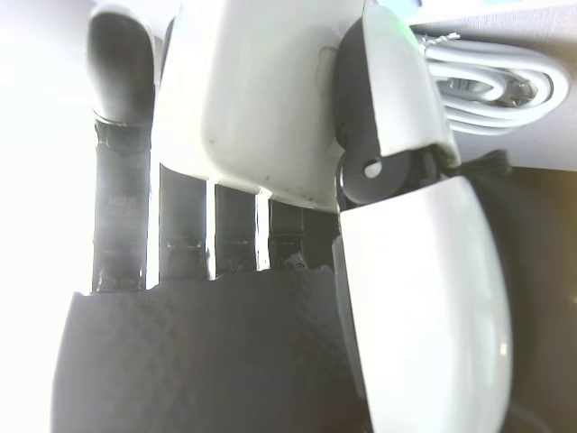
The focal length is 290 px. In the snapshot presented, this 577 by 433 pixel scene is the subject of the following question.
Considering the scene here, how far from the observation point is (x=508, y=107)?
19.6 cm

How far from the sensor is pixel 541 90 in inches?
7.21

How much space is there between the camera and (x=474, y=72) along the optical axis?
173mm

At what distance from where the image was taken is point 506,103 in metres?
0.198

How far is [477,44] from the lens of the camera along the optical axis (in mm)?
170
